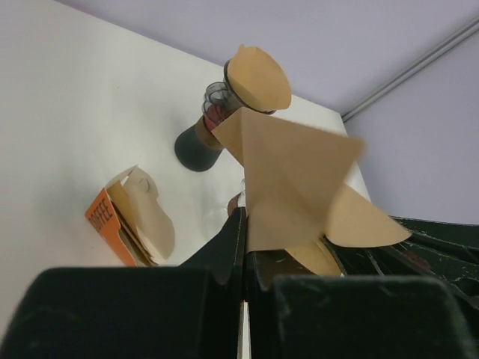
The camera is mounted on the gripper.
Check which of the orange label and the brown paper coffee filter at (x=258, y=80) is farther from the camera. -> Looking at the orange label and the brown paper coffee filter at (x=258, y=80), the one further back is the brown paper coffee filter.
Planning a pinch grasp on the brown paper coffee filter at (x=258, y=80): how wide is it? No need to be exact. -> The span of the brown paper coffee filter at (x=258, y=80) from edge to edge is 11 cm.
